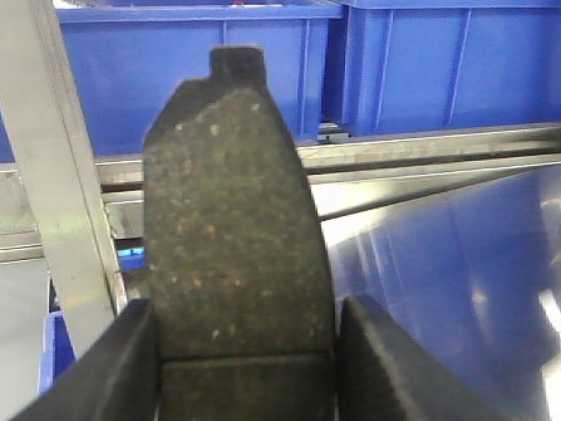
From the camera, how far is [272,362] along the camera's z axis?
11.2 centimetres

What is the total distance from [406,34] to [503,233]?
263 millimetres

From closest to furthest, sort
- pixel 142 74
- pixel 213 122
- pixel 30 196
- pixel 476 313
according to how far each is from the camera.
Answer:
pixel 213 122, pixel 476 313, pixel 30 196, pixel 142 74

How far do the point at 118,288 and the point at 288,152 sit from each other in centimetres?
52.3

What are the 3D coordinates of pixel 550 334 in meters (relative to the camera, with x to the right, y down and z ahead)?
(0.194, 0.089, 0.462)

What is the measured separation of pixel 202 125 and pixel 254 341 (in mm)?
40

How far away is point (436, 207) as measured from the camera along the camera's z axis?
0.665 m

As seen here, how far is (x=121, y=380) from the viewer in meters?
0.090

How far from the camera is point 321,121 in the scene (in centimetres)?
83.0

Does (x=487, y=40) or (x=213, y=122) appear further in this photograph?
(x=487, y=40)

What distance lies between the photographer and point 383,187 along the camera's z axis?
68.7 cm

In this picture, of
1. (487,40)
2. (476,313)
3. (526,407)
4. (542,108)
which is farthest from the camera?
(542,108)

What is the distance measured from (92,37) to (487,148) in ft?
1.571

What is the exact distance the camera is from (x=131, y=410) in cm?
9.2

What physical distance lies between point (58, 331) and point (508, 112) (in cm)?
79.2

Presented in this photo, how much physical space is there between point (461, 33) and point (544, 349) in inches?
16.80

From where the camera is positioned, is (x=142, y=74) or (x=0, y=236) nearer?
(x=0, y=236)

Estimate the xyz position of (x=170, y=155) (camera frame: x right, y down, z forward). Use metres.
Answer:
(-0.020, -0.010, 0.110)

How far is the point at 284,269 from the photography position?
0.362ft

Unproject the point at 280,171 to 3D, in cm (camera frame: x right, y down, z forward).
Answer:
(0.0, -0.7, 11.0)

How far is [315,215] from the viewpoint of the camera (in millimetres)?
114

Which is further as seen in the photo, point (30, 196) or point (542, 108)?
point (542, 108)

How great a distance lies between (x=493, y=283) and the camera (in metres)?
0.528
